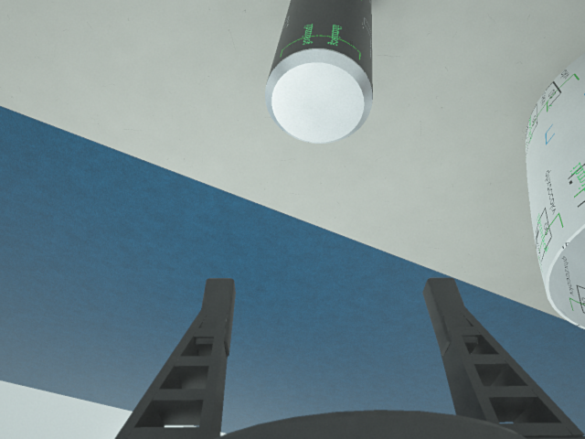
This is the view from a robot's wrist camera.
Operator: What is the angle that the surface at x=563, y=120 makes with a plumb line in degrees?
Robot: 9 degrees
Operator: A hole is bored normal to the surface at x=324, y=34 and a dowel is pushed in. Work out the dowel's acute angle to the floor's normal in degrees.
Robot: 90 degrees
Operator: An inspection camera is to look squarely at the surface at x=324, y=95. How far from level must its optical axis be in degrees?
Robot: 90 degrees
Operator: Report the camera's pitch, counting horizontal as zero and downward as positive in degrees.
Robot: 40 degrees
